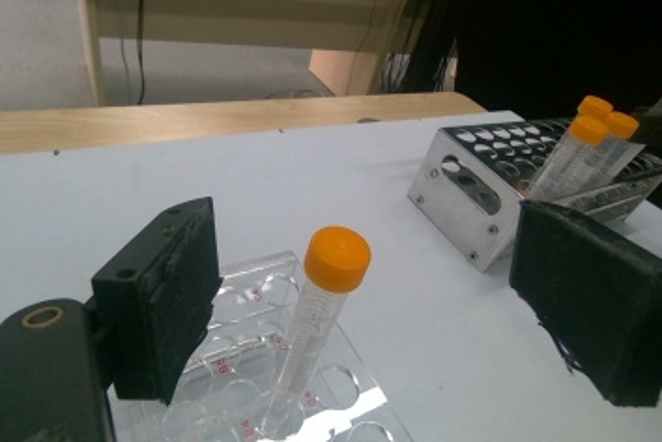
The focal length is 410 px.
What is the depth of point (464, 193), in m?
0.324
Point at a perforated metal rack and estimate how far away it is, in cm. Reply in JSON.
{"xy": [485, 160], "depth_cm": 31.1}
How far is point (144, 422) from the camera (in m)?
0.128
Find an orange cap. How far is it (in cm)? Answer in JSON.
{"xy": [339, 250], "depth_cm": 13.1}
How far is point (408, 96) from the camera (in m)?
0.628
